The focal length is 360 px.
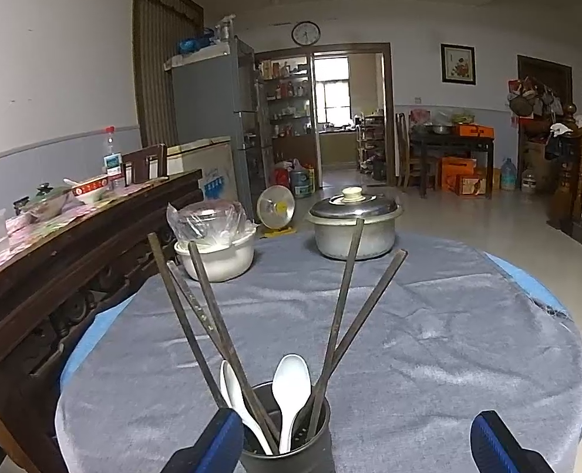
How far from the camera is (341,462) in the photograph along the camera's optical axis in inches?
11.35

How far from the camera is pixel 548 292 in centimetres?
52.5

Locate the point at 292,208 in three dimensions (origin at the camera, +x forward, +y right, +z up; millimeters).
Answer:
(3018, 11, 236)

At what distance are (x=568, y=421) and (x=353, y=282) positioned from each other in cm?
44.6

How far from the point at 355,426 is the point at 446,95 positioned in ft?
16.27

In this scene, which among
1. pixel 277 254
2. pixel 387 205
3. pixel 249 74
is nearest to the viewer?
pixel 387 205

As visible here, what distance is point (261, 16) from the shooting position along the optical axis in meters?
4.30

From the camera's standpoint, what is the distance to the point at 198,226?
712 millimetres

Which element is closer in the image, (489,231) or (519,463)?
(519,463)

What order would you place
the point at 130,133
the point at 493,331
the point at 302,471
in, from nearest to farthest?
the point at 302,471
the point at 493,331
the point at 130,133

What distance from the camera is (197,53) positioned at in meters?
2.91

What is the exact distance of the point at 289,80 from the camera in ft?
15.26

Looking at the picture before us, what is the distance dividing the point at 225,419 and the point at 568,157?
3.50m

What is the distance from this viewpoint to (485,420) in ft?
0.28

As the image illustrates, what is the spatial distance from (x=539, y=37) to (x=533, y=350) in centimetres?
553.1

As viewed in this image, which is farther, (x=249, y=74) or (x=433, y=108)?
(x=433, y=108)

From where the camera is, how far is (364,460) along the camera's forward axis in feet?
0.94

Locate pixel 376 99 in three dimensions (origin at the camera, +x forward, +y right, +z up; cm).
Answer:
(473.3, 110.5, 196.5)

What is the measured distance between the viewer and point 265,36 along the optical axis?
173.76 inches

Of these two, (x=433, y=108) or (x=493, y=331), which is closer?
(x=493, y=331)

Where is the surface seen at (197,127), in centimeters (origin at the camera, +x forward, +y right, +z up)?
(313.4, -86.6, 101.7)

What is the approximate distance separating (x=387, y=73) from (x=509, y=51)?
1801 mm

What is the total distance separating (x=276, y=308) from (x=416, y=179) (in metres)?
4.36
